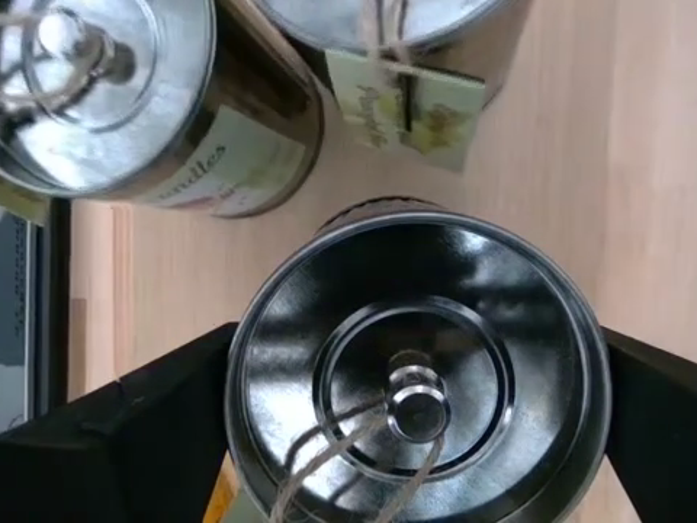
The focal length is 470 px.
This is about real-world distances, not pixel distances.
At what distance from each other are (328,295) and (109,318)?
0.35 meters

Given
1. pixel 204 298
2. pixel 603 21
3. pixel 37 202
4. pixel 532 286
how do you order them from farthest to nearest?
pixel 204 298 → pixel 603 21 → pixel 37 202 → pixel 532 286

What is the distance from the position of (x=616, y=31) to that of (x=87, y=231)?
0.42 meters

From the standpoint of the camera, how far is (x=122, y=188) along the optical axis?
4.93 inches

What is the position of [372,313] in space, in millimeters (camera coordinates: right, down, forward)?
(5, 10, 94)

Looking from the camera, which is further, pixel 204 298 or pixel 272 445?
pixel 204 298

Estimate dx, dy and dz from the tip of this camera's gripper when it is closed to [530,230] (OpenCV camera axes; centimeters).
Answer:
(11.1, -4.2, 21.1)

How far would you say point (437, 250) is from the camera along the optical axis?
0.298ft

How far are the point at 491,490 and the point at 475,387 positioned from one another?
0.02m

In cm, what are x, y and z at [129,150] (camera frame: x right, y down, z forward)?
(-5.4, -2.8, 12.0)

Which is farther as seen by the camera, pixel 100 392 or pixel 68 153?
pixel 68 153

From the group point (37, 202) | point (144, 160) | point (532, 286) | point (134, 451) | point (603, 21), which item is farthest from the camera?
point (603, 21)

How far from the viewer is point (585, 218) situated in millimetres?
312

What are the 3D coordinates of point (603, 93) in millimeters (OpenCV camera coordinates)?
(171, -113, 307)

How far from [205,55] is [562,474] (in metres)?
0.12

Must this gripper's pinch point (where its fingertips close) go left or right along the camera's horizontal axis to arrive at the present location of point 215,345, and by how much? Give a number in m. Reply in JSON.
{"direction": "left", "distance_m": 0.041}

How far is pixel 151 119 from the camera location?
118 millimetres

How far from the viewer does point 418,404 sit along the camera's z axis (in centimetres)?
8.3

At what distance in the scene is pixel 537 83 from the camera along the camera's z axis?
315 mm

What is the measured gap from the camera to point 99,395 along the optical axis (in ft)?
0.23

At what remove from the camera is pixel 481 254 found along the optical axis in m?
0.09

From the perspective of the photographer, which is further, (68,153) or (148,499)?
(68,153)

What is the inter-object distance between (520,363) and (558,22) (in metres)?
0.30

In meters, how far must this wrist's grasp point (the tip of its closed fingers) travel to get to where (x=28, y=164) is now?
0.11

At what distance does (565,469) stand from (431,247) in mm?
52

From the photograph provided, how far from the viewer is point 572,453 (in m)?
0.09

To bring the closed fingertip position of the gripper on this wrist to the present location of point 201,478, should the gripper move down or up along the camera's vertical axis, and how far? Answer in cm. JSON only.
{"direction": "down", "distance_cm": 1.9}
